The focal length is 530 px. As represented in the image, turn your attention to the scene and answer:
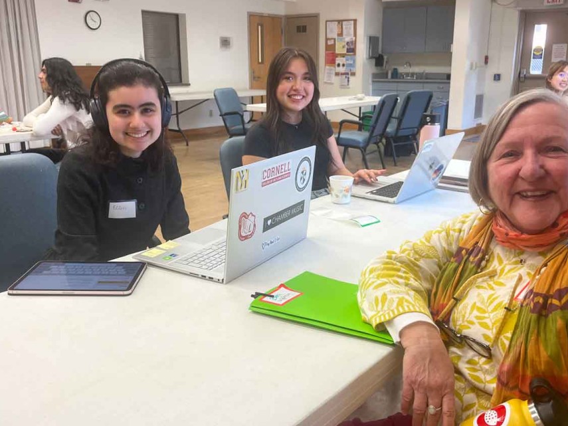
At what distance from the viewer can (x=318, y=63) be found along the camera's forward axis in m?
9.76

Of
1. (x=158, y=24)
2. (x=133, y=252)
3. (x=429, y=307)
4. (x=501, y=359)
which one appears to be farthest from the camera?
(x=158, y=24)

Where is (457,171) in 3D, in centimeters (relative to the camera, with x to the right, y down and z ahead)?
(79, -19, 241)

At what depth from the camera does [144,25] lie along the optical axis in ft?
26.2

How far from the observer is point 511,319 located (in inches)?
36.5

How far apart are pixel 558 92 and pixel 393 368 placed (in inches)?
24.3

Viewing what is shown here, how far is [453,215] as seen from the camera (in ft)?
5.80

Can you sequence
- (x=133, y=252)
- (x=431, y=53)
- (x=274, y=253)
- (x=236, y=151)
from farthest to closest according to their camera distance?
(x=431, y=53) → (x=236, y=151) → (x=133, y=252) → (x=274, y=253)

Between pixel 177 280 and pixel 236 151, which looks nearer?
pixel 177 280

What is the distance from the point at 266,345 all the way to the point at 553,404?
48cm

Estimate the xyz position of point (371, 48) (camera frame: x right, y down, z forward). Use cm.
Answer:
(152, -288, 925)

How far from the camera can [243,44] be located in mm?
9233

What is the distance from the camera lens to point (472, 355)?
980 millimetres

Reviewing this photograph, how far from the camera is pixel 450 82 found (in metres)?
8.72

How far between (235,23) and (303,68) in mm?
7164

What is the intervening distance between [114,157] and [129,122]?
0.12 metres

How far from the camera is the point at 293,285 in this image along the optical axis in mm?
1180

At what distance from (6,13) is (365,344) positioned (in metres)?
6.86

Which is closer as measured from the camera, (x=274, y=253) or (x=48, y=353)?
(x=48, y=353)

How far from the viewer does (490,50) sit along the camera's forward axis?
885 centimetres

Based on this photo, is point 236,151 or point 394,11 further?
point 394,11

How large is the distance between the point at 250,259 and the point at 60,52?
664 centimetres

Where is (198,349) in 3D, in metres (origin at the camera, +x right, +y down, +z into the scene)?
(-0.15, 0.24, 0.94)
